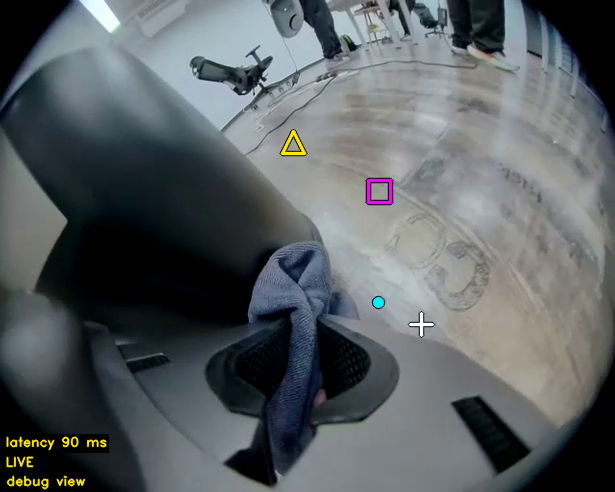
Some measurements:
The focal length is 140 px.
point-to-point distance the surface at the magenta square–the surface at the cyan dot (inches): 5.3
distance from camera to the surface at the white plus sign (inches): 4.0
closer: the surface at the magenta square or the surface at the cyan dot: surface at the cyan dot
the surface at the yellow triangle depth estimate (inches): 13.6
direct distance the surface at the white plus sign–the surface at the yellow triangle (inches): 17.5
